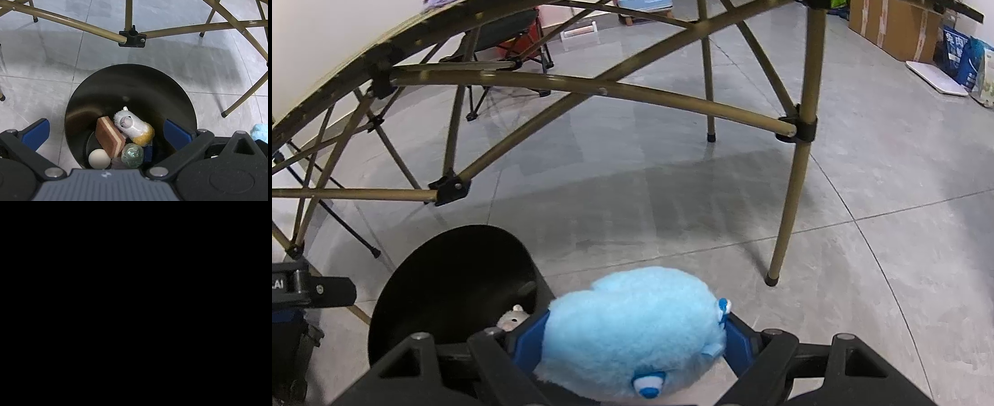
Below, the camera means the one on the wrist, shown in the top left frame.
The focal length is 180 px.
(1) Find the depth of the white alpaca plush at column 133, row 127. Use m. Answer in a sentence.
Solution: From the viewpoint of this photo, the white alpaca plush at column 133, row 127 is 0.406 metres away.
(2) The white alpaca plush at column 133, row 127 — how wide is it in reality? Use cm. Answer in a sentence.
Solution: Width-wise, the white alpaca plush at column 133, row 127 comes in at 5.6 centimetres.
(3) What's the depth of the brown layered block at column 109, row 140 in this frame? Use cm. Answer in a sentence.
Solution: The distance from the camera to the brown layered block at column 109, row 140 is 42.7 centimetres.
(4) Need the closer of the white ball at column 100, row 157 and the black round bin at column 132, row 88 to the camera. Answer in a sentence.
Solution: For the white ball at column 100, row 157 versus the black round bin at column 132, row 88, closer to the camera is the black round bin.
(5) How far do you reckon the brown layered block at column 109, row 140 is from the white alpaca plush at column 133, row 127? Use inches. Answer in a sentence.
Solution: The distance from the brown layered block at column 109, row 140 to the white alpaca plush at column 133, row 127 is 2.8 inches.
